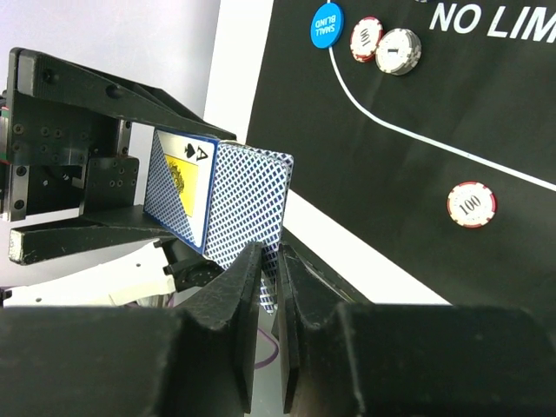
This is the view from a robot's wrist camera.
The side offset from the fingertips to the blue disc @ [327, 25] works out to 6.4 centimetres right.
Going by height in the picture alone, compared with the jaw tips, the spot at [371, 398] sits lower.
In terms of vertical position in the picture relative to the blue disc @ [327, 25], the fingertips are further down.
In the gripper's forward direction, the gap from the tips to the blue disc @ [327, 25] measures 34.6 centimetres.
